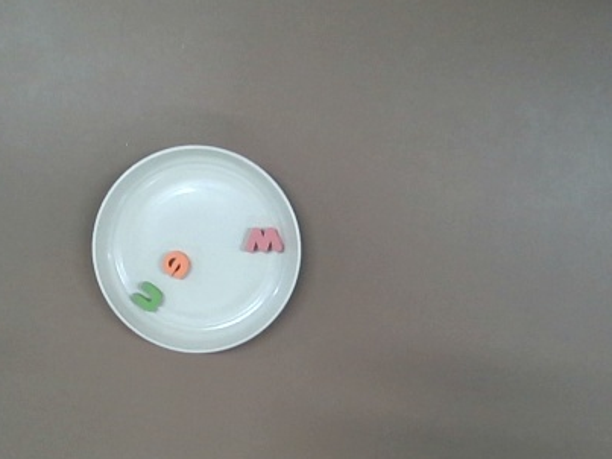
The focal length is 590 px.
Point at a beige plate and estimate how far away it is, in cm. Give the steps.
Position in the image: (202, 196)
Edges: (91, 250), (301, 250)
Apparent size = 301 - 91 = 210 px
True size ≈ 20.1 cm
Depth = focal length * true size / apparent size = 590 * 20.1 / 210 = 56.5 cm
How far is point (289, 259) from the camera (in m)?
0.57
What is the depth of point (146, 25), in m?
0.55
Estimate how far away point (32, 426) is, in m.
0.62
